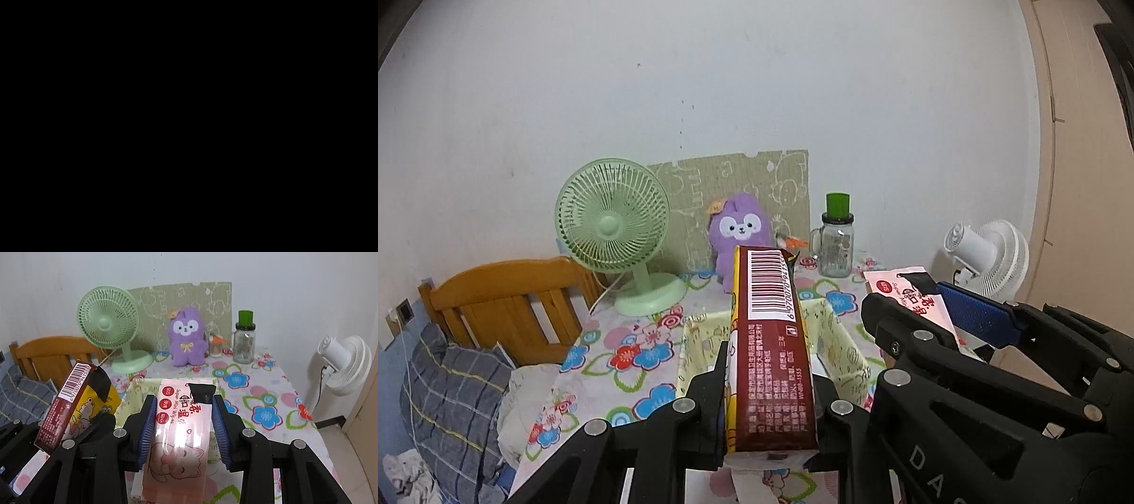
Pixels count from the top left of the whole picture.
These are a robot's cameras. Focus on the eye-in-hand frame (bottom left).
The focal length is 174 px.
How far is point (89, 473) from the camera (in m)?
0.063
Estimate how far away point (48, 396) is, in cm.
76.6
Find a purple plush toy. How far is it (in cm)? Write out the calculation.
Position in the image: (186, 339)
Endpoints: (168, 338), (203, 335)
Apparent size = √((203 − 168)² + (338 − 335)²) = 35 px
Actual size ≈ 12.7 cm
Distance = focal length × actual size ÷ apparent size = 174 × 12.7 ÷ 35 = 63.1 cm
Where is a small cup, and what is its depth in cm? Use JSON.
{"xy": [217, 346], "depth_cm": 65.0}
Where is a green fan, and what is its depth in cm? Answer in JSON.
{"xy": [109, 326], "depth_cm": 49.1}
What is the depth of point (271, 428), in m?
0.338
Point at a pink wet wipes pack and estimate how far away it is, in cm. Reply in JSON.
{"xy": [181, 433], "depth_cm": 10.3}
